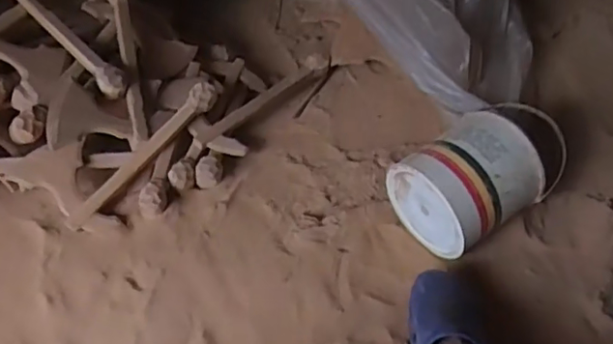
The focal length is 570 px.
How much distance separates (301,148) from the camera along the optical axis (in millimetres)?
1156

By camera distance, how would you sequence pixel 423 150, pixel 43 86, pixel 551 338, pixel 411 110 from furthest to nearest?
pixel 411 110 > pixel 43 86 > pixel 423 150 > pixel 551 338

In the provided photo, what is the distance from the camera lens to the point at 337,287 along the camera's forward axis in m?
0.917

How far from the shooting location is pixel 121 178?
1071mm

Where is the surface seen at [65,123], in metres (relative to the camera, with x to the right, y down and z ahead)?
(-0.429, -0.087, 1.016)

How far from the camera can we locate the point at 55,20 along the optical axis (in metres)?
1.123

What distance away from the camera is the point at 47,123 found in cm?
101.4

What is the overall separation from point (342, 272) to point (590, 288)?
37.7cm

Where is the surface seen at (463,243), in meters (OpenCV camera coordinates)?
(0.236, 0.108, 0.857)

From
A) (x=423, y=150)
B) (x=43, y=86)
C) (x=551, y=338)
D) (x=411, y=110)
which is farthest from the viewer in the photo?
(x=411, y=110)

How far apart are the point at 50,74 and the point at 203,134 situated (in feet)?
1.012

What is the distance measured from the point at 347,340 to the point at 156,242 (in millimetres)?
389

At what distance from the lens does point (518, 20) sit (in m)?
1.163

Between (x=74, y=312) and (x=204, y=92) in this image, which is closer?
(x=74, y=312)

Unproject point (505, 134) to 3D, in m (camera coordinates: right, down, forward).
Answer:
(0.304, -0.057, 0.872)

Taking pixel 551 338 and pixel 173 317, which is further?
pixel 173 317

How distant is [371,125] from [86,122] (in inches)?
21.73

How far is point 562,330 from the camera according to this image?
80.8 cm

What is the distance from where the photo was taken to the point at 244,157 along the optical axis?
44.90 inches

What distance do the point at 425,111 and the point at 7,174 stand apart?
0.823m

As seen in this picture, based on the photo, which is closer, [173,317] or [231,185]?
[173,317]

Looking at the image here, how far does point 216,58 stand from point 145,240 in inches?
18.28

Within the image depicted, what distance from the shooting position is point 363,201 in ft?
3.394
